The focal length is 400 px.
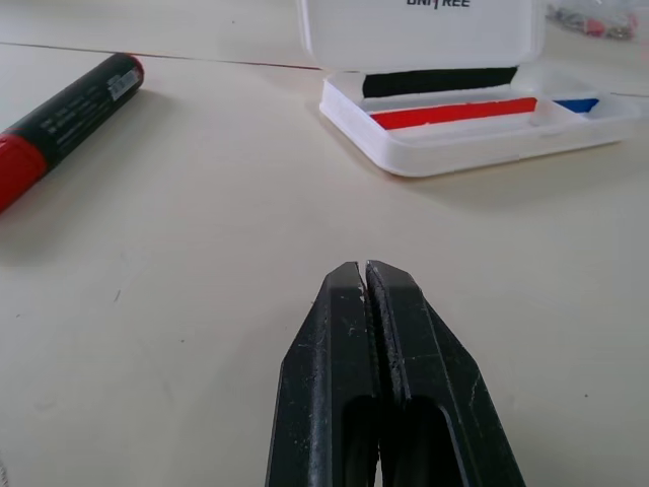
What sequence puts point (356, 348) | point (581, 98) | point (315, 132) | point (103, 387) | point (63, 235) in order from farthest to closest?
1. point (581, 98)
2. point (315, 132)
3. point (63, 235)
4. point (103, 387)
5. point (356, 348)

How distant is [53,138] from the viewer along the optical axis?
15.9cm

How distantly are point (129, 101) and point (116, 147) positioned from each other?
0.047 meters

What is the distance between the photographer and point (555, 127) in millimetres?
203

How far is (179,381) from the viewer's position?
103 millimetres

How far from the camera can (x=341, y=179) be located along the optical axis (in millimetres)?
179

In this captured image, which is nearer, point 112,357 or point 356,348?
point 356,348

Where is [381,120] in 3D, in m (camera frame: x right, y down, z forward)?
(0.028, -0.062, 0.199)

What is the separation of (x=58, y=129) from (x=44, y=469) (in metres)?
0.131

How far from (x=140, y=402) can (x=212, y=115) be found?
0.506 ft

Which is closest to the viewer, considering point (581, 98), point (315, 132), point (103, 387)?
point (103, 387)

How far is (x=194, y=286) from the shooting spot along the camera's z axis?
12.6 centimetres

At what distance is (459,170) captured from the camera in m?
0.197

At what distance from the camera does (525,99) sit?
0.241 meters

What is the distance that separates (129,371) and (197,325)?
0.069ft

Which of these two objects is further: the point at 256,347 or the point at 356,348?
the point at 256,347

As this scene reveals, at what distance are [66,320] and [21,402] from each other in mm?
24

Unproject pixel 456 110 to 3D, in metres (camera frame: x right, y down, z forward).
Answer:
(0.073, -0.074, 0.220)

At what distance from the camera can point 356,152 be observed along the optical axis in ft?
0.652

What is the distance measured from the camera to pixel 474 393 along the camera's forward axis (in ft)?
0.198

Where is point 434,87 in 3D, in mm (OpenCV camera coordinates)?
(70, -101, 256)

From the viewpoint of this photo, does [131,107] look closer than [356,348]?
No

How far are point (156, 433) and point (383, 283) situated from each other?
0.065 metres
